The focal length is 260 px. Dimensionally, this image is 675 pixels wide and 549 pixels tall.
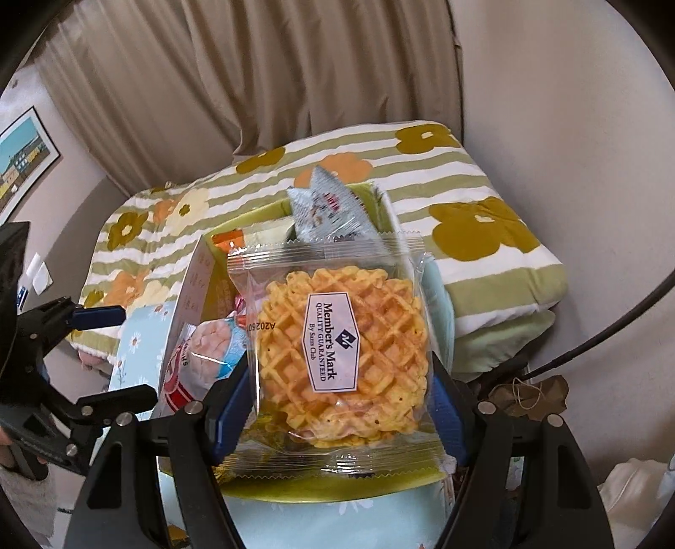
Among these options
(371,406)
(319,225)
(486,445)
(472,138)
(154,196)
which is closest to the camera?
(486,445)

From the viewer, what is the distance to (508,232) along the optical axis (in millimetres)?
474

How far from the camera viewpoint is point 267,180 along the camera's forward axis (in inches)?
38.78

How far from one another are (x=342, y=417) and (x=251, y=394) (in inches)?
1.43

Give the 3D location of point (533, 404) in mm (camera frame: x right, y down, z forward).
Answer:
(554, 330, 525)

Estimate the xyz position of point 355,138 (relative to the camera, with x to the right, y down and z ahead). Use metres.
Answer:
(0.069, -0.638, 0.971)

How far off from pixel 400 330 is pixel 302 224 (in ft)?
0.685

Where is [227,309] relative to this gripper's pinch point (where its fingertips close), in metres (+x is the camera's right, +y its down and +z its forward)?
(-0.156, -0.007, 0.209)

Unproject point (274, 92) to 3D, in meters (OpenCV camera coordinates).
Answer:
(-0.311, -0.940, 0.955)

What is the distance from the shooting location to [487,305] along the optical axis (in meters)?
0.437

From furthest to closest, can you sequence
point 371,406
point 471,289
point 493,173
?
point 493,173 > point 471,289 > point 371,406

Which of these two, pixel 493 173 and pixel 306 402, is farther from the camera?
pixel 493 173

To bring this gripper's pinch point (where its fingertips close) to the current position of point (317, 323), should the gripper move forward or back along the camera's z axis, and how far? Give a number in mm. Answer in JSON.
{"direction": "back", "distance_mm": 32}

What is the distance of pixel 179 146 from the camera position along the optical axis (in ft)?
3.856

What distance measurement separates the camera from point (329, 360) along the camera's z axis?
9.1 centimetres

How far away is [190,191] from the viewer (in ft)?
3.628

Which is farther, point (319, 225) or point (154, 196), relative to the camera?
point (154, 196)

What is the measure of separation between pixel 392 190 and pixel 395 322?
0.732m

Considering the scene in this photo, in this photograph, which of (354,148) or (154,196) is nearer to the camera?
(354,148)

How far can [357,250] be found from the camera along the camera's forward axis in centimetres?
12.7

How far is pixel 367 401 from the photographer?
0.086m

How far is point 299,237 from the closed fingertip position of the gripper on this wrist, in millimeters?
184

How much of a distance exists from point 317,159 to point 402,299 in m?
1.006

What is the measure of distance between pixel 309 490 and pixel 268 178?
108.5 centimetres

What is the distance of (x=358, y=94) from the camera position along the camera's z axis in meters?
1.009

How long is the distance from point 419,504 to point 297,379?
0.235 metres

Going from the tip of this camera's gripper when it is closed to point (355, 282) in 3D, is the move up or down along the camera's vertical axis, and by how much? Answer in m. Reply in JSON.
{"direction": "up", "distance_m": 0.039}
